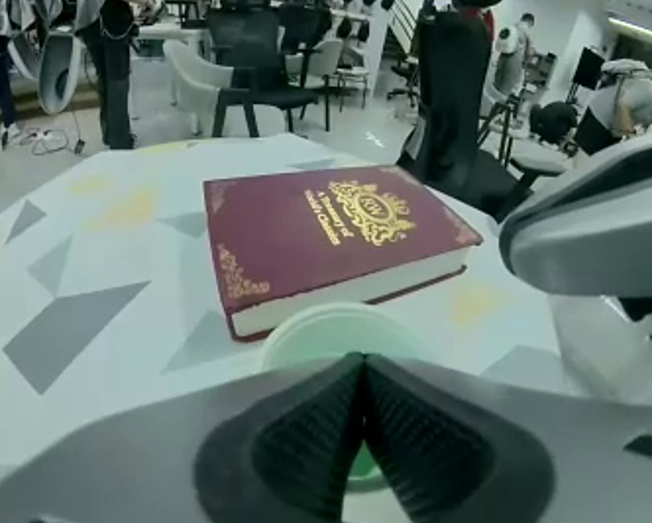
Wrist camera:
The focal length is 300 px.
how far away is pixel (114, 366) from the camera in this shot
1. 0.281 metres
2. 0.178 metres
2
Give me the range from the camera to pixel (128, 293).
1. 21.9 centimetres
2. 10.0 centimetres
1
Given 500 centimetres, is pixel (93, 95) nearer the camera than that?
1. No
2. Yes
2
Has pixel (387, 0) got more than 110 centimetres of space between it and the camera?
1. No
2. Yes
2
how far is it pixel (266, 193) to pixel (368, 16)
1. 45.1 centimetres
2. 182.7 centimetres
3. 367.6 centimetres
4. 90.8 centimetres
3
